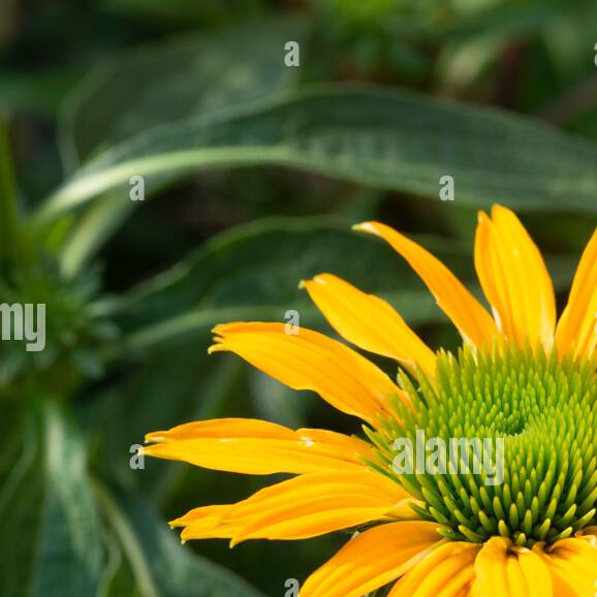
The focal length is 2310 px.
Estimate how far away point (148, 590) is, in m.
0.345
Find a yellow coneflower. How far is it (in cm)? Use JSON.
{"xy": [529, 495], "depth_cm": 25.6}
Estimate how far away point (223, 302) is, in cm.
35.7
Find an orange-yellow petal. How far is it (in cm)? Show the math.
Location: (301, 508)
Edge pixels: (174, 525), (401, 491)
Size in the image = sqrt((401 - 174)^2 + (525 - 491)^2) = 230 px
True size: about 2.4 cm
Depth = focal length * true size / size in the image = 2310 * 2.4 / 230 = 24.1 cm
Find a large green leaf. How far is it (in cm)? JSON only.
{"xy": [386, 155], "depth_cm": 34.9}
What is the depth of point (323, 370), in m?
0.267
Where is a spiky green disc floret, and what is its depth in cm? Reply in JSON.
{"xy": [515, 443], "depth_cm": 26.0}
